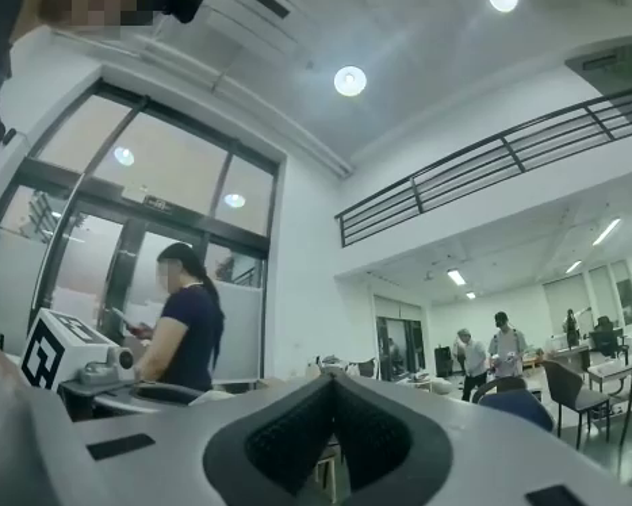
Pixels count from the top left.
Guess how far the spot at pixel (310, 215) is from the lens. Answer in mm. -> ~4067 mm
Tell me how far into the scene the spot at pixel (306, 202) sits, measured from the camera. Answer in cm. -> ~411.5 cm
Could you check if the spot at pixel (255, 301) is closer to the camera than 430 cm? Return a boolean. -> true
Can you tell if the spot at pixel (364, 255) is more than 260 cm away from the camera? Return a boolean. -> true
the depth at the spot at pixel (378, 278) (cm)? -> ~497.4 cm
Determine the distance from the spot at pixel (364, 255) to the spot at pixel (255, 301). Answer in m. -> ~2.040 m
